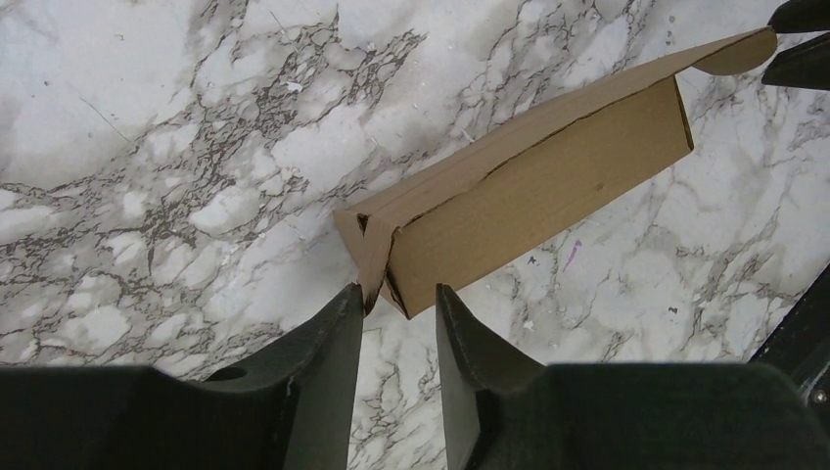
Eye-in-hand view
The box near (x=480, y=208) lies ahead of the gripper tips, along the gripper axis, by forty-eight millimetres.
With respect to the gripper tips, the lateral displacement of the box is thirty-four millimetres right.
